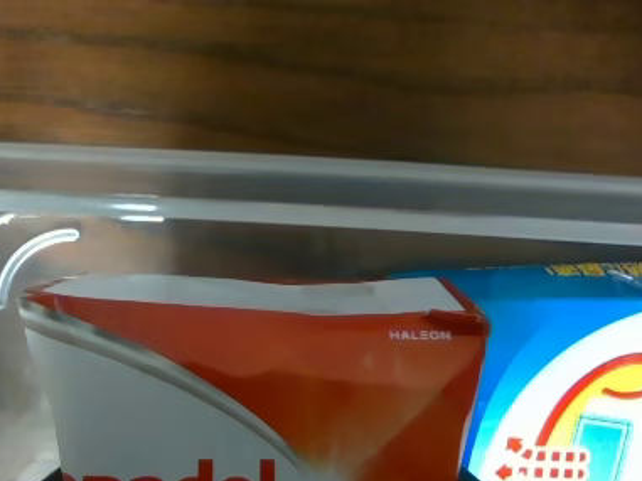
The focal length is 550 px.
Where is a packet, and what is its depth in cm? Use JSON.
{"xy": [260, 402], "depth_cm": 7.3}
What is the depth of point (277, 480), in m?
0.074
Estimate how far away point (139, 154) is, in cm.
14.3
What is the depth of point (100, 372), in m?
0.072
